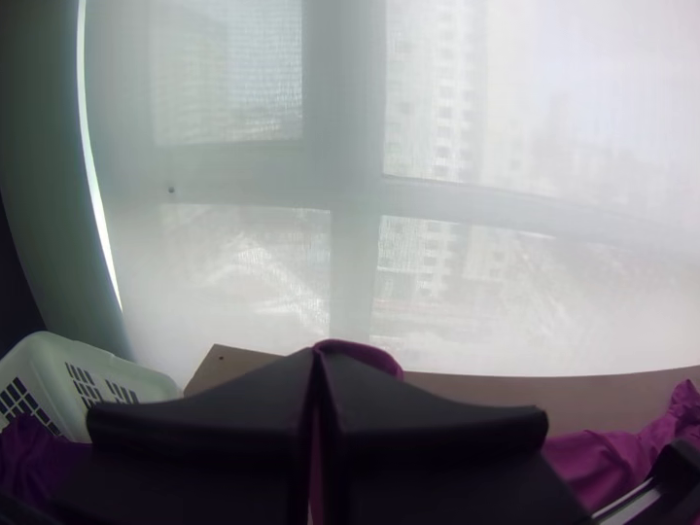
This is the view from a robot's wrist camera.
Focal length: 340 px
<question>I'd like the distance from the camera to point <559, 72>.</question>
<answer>15.8 in</answer>
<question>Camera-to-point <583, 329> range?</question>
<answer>23.0 in</answer>
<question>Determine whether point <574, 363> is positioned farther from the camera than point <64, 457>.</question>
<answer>yes</answer>
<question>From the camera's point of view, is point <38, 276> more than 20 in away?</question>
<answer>yes</answer>
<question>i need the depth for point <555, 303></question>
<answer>22.6 in</answer>
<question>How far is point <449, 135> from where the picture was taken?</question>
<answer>18.7 in</answer>
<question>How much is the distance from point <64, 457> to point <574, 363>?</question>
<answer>37.9 in</answer>
